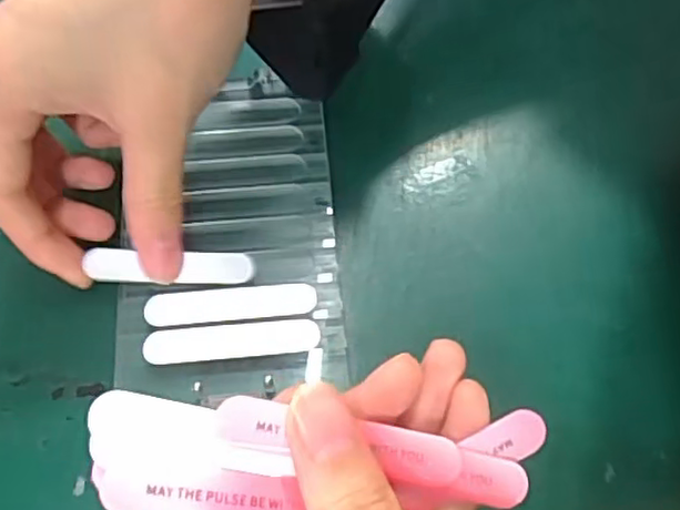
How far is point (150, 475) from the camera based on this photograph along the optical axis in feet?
0.426

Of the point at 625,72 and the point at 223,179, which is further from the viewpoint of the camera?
the point at 625,72

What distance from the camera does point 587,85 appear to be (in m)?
0.270

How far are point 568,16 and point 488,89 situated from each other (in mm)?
52

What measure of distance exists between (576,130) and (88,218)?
0.172 meters

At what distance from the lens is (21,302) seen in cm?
22.6

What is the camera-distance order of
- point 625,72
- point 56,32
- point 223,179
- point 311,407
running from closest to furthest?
point 311,407, point 56,32, point 223,179, point 625,72

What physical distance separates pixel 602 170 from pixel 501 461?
0.136m

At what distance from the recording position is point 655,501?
0.199 meters

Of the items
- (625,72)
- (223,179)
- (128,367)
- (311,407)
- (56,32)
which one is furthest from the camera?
(625,72)

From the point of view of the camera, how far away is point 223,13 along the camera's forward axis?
17.7cm

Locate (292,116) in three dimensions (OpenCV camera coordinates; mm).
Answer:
(-17, -48, 248)

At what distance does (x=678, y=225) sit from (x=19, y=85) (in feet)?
0.671

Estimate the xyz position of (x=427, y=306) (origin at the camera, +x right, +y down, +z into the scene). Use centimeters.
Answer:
(2.8, 1.6, 22.7)

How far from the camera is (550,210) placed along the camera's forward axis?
0.799 ft

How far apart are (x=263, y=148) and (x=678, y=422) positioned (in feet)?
0.514

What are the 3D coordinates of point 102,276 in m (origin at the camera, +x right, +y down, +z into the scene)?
(-0.072, 0.007, 0.217)

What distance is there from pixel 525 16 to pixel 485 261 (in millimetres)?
116

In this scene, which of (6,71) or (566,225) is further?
(566,225)

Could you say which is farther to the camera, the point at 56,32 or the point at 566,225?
the point at 566,225

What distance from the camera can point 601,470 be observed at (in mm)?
205

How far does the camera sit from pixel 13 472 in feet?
0.672

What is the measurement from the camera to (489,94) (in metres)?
0.270
